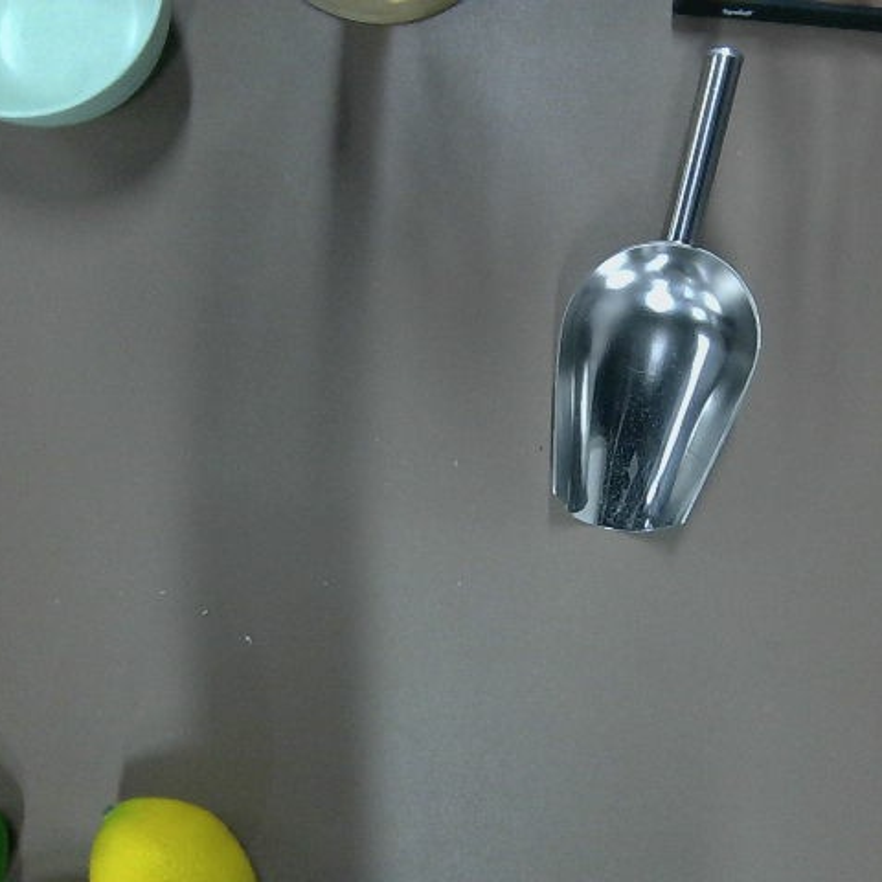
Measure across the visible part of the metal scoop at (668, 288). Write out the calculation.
Physical size ≈ 8.2 cm
Edges: (602, 263), (758, 323)
Size in pixels = √((758 - 602)² + (323 - 263)²) = 167 px
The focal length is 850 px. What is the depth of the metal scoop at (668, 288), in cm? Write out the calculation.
Distance from the camera = focal length · physical size / size in pixels = 850 · 8.2 / 167 = 41.7 cm
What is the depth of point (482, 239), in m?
0.456
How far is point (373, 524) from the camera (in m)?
0.451
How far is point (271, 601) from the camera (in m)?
0.449
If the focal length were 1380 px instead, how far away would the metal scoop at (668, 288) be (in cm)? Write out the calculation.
Distance from the camera = focal length · physical size / size in pixels = 1380 · 8.2 / 167 = 67.8 cm
